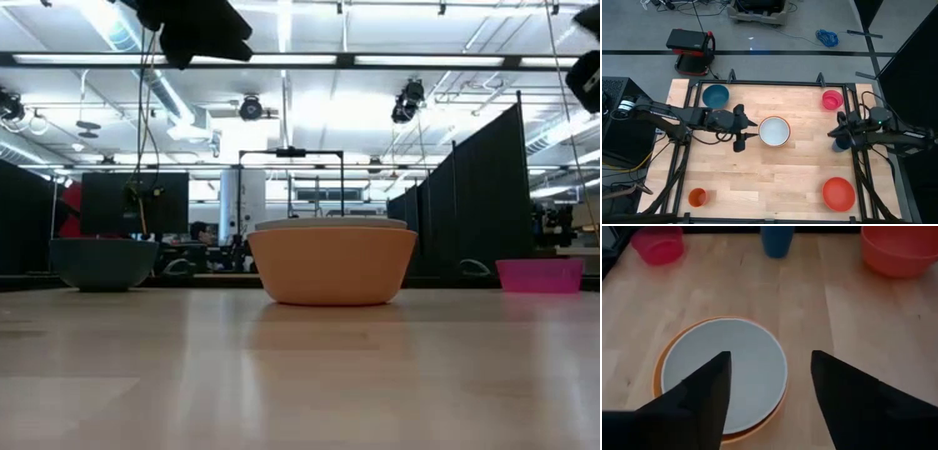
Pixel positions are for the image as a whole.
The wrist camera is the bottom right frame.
How far should you strafe to line up with the dark-blue cup at (777, 226)? (Unit: cm) Tell me briefly.
About 4.5 cm to the right, I think.
tcp to the dark-blue cup at (777, 226) along the approach axis, how far
(Unit: cm) Answer in a sentence.
I'd say 40.0 cm.
Vertical misalignment, gripper frame, to the dark-blue cup at (777, 226): how much and which way? (Unit: cm) Tell me briefly.
Should be 6.9 cm up.
